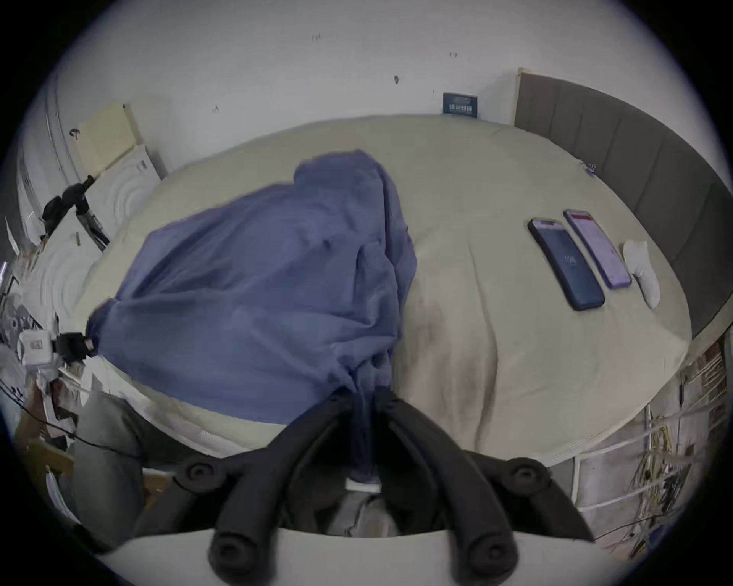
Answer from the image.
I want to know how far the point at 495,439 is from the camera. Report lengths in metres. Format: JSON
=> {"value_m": 0.123}
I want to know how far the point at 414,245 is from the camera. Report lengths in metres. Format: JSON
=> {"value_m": 0.239}
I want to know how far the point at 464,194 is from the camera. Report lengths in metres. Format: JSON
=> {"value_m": 0.290}
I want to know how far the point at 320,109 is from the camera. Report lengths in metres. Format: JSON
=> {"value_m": 0.796}
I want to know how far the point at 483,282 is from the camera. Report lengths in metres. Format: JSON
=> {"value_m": 0.203}
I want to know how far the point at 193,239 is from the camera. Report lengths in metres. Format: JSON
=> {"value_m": 0.282}
